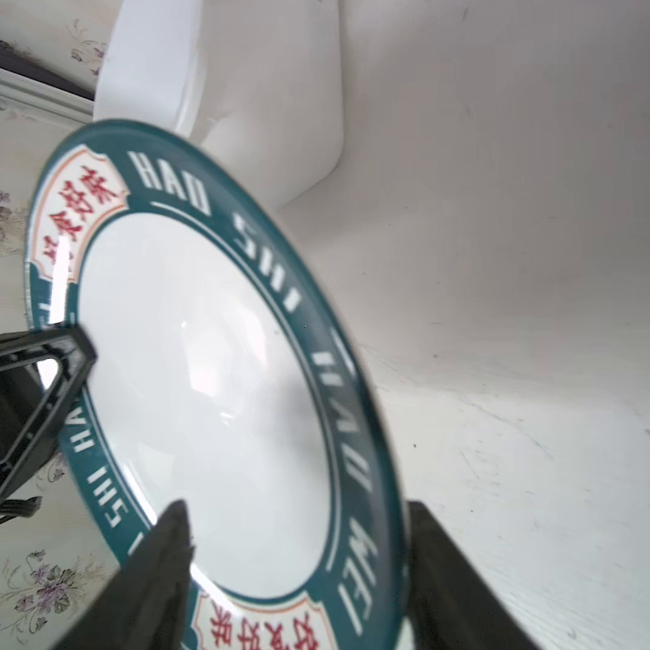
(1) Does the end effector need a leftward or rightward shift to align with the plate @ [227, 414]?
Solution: left
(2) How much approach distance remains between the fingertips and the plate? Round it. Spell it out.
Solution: four centimetres
